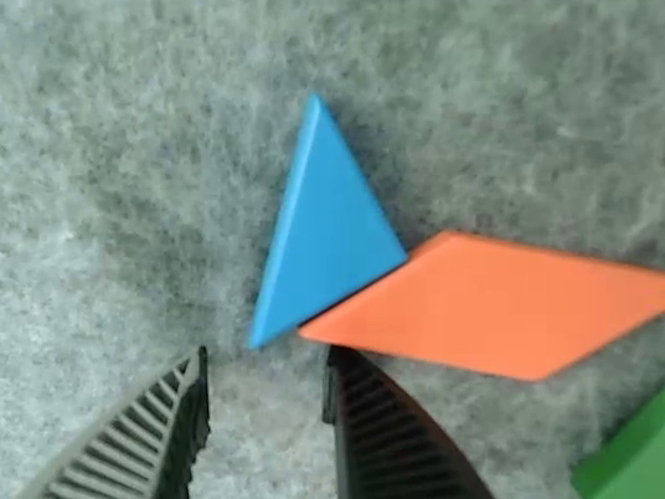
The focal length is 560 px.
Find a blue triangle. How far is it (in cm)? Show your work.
Pixel: (329, 233)
Edges: (277, 220), (406, 252)
Size in pixels = √((406 − 277)² + (252 − 220)²) = 133 px
Real size ≈ 2.4 cm
Distance = focal length × real size / size in pixels = 560 × 2.4 / 133 = 10.1 cm
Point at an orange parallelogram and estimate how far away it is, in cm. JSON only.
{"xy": [491, 305], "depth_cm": 10.5}
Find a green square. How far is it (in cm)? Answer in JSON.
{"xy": [628, 468], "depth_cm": 12.2}
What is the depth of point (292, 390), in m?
0.124
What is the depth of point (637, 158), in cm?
10.5
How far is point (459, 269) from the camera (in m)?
0.103
